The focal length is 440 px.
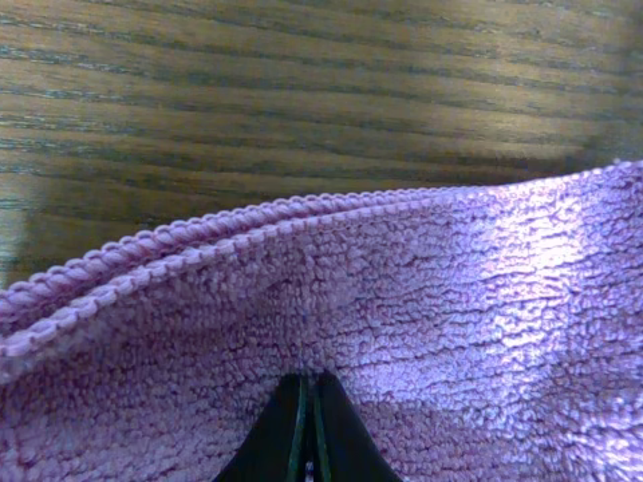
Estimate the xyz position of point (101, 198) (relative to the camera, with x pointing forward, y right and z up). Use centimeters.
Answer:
(8.1, -4.2, 0.8)

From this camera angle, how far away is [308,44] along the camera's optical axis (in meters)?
0.088

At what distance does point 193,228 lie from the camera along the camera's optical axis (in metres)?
0.084

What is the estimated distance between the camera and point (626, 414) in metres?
0.110

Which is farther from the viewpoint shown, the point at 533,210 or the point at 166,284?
the point at 533,210

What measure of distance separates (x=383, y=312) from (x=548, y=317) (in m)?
0.042

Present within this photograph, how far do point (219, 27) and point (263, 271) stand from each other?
48 millimetres

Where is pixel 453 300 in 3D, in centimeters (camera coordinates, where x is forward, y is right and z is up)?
(10.0, 3.0, -1.4)

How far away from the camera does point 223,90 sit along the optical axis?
8.5cm

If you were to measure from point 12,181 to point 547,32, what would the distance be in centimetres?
11.9

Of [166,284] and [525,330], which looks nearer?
[166,284]

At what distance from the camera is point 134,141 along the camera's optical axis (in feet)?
0.266

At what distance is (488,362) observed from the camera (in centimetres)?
10.3

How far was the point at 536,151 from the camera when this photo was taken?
0.108 m

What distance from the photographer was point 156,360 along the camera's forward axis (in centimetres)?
8.4

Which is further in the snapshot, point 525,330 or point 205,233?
point 525,330

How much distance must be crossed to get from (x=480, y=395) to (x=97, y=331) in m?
0.084

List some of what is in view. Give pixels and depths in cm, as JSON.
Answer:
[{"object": "purple cloth", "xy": [437, 308], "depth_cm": 10.0}]
